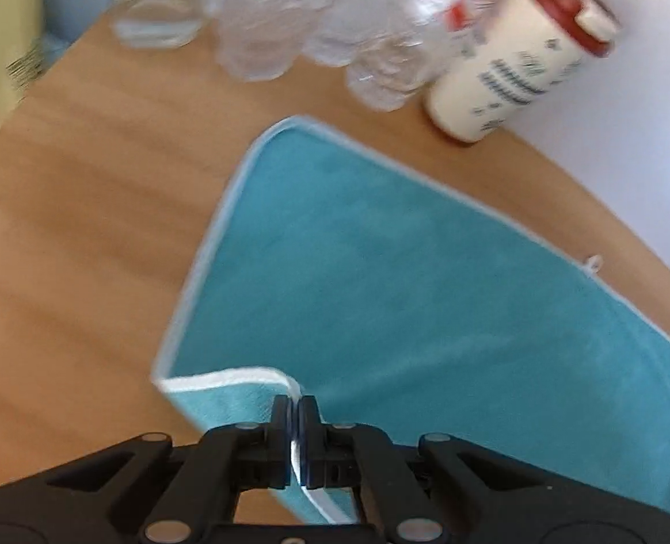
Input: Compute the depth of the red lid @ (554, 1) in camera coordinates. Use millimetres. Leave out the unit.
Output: 216
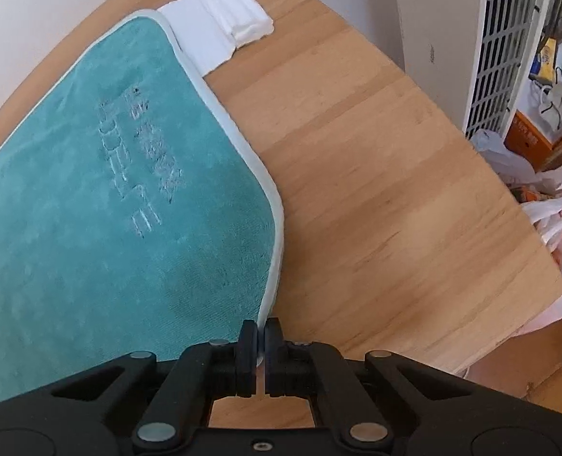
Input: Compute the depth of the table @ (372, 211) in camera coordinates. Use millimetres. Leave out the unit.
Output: 164
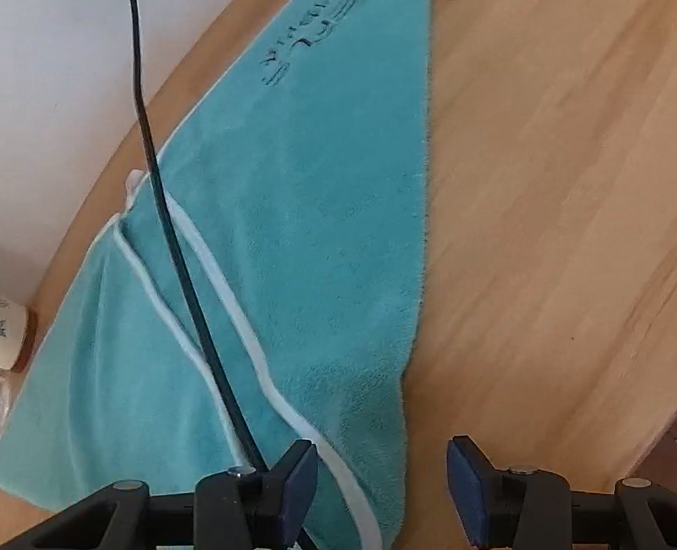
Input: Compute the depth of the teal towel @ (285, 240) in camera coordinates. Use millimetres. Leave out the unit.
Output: 237
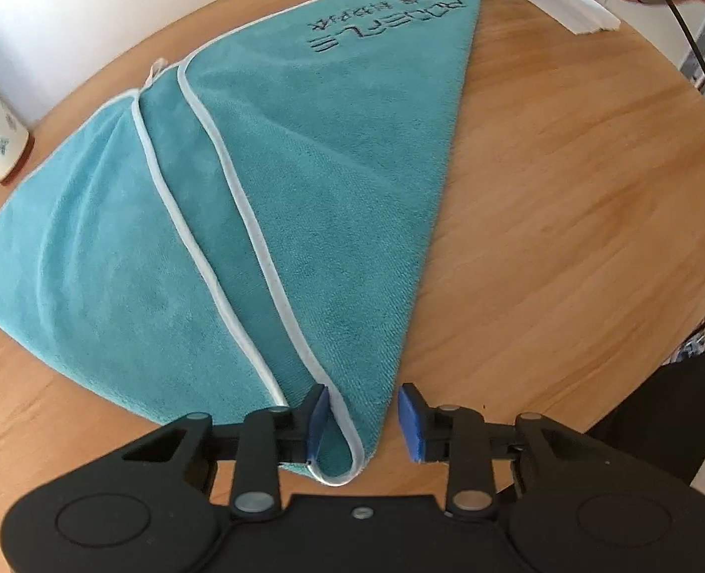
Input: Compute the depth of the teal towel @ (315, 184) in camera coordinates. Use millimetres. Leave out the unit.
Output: 192
